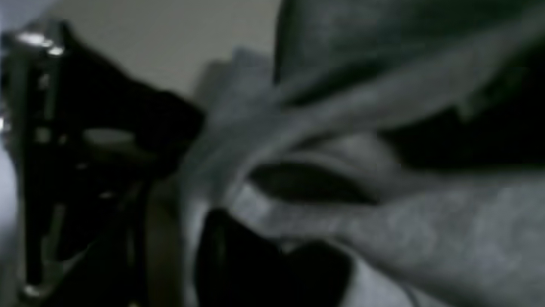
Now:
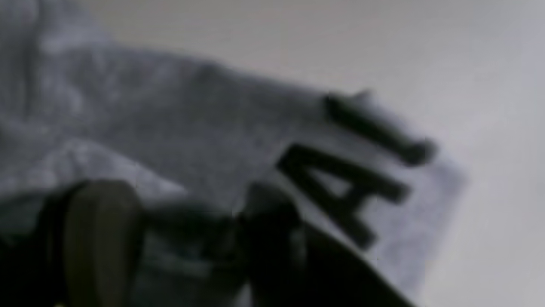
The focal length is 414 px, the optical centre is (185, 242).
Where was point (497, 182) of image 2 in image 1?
out of view
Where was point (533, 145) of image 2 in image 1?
out of view
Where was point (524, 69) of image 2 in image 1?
out of view
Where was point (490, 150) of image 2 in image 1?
out of view
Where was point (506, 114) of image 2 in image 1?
out of view
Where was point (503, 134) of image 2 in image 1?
out of view
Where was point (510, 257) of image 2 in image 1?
out of view
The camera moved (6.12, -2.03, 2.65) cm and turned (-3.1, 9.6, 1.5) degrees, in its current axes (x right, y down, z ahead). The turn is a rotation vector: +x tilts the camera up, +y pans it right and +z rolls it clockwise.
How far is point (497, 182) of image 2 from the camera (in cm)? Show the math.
Match in image 1: out of view, so can't triangulate
Estimated depth ≈ 16.0 cm
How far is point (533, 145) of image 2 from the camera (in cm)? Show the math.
Match in image 1: out of view, so can't triangulate
Estimated depth ≈ 16.0 cm
